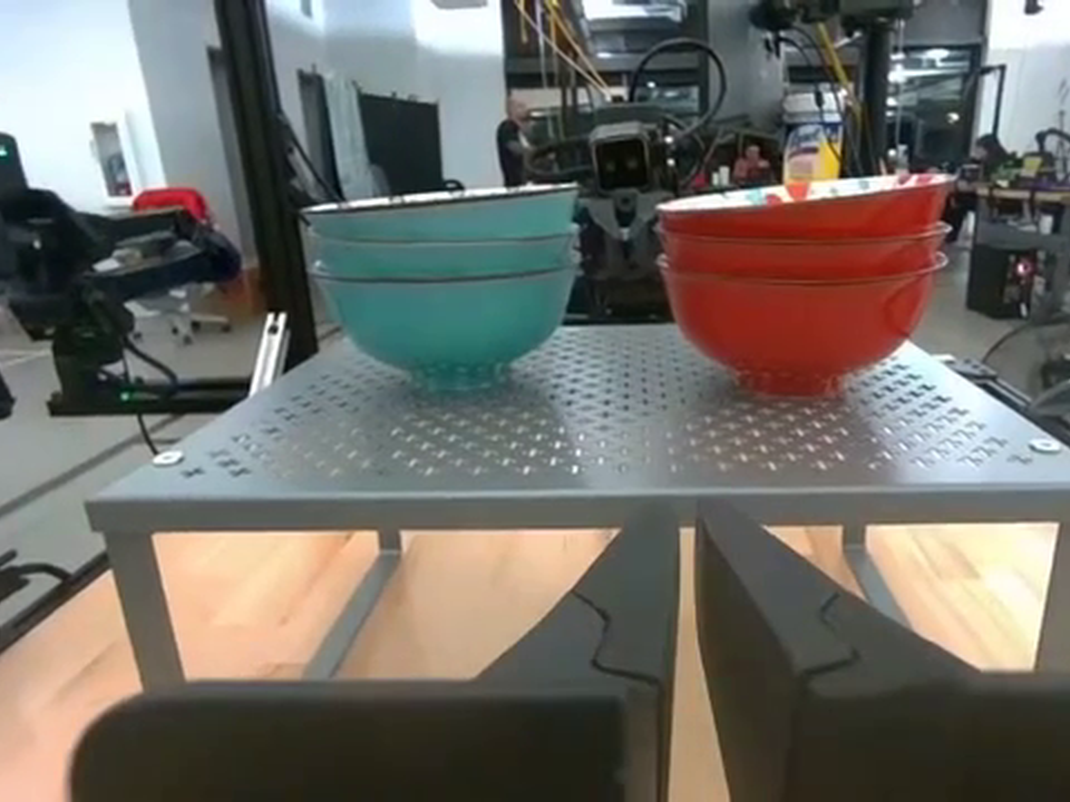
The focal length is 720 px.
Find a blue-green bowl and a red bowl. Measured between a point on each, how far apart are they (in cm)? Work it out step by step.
Blue-green bowl: at (449, 330), depth: about 28.7 cm
Red bowl: at (794, 333), depth: about 26.1 cm
Gap across the image: about 13.1 cm
Depth gap = 28.7 - 26.1 = 2.6 cm
Total distance = sqrt(gap across the image^2 + depth gap^2) = sqrt(13.1^2 + 2.6^2) = 13.4 cm
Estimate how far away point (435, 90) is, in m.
5.068
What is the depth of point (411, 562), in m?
0.479
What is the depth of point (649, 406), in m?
0.296
